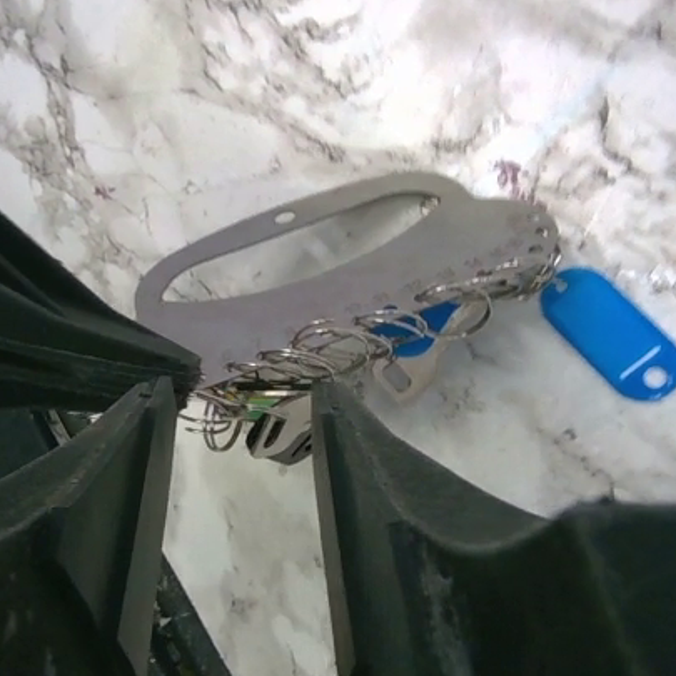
sideways offset of the blue tag at [625, 348] from fingertips (mm):
right by 117
the blue tag at [625, 348] observed depth (mm):
200
